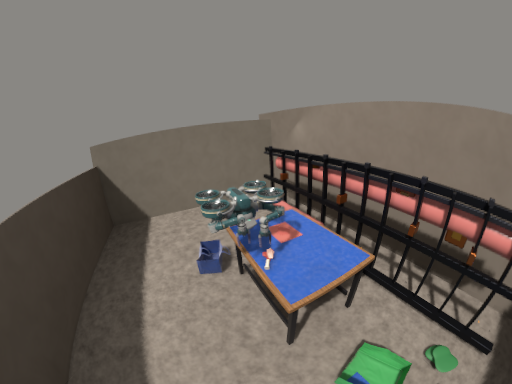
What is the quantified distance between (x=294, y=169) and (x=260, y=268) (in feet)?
7.479

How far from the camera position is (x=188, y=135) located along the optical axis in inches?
171.66

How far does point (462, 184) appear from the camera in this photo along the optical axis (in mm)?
1354

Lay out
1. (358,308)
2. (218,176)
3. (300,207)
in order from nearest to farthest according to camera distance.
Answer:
(358,308) → (300,207) → (218,176)

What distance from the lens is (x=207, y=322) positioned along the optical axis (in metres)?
1.752

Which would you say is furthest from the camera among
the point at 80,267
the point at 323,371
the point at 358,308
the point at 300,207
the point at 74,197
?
the point at 300,207

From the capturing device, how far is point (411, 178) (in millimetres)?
1519

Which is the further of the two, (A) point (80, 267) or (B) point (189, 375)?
(A) point (80, 267)

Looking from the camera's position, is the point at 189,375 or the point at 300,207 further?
the point at 300,207

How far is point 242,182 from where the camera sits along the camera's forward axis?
533.5 centimetres

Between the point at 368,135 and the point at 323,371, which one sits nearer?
the point at 323,371

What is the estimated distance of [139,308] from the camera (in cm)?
183.4

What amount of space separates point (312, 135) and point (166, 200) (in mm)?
3800

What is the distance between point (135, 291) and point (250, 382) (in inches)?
77.27

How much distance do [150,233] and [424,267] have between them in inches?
201.01

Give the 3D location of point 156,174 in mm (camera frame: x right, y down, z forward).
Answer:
(-2425, -426, 4265)

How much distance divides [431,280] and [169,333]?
3.417 meters

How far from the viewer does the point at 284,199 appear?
12.716ft

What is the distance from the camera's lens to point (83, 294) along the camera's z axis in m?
1.766

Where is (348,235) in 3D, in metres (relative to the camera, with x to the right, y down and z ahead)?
(1.674, 0.787, 3.160)

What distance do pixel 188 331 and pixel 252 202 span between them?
1.580 metres

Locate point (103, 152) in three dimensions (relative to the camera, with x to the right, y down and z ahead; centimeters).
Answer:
(-361.8, -93.7, 351.3)

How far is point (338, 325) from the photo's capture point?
1563 millimetres
